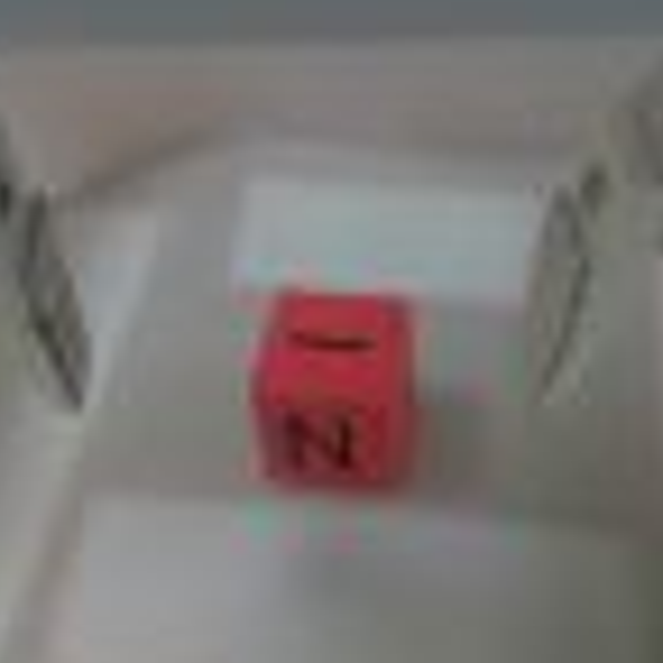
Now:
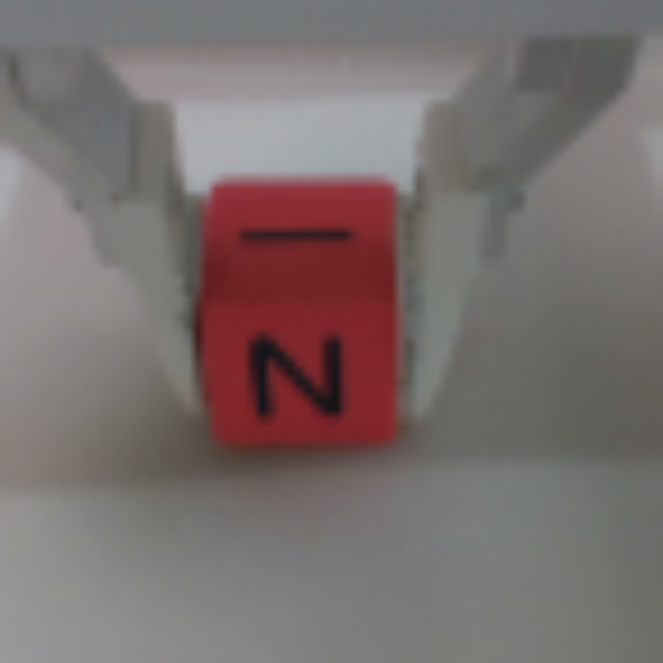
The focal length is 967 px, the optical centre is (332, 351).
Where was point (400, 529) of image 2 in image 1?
[391, 555]
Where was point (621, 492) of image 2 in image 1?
[558, 549]
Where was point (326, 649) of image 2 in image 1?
[325, 634]
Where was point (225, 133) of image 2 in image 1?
[316, 212]
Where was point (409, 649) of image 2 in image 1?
[381, 642]
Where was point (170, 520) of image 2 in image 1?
[233, 527]
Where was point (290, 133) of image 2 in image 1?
[367, 217]
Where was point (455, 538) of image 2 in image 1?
[429, 567]
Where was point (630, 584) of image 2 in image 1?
[547, 618]
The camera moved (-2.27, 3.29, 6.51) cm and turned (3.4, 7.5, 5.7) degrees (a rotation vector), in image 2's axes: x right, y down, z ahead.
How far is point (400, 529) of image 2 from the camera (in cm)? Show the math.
Same point in image 1: (391, 555)
Lens distortion: small
Corrected for the turn = (391, 555) rotated by (-3.4, -7.5, -5.7) degrees = (288, 615)
Parallax in x = 288 - 400 = -112 px
Pixels from centre = 288 - 332 = -44 px
Depth = (focal length * move right - pixels from centre * move ahead) / parallax = (967 * (-2.27) - (-44) * 6.51) / (-112) = (-2195.09 - (-286.44)) / (-112) = -1908.65 / (-112) = 17.0 cm
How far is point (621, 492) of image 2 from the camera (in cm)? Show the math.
Same point in image 1: (558, 549)
Lens distortion: small
Corrected for the turn = (558, 549) rotated by (-3.4, -7.5, -5.7) degrees = (451, 587)
Parallax in x = 451 - 621 = -170 px
Pixels from centre = 451 - 332 = 119 px
Depth = (focal length * move right - pixels from centre * move ahead) / parallax = (967 * (-2.27) - 119 * 6.51) / (-170) = (-2195.09 - 774.69) / (-170) = -2969.78 / (-170) = 17.5 cm
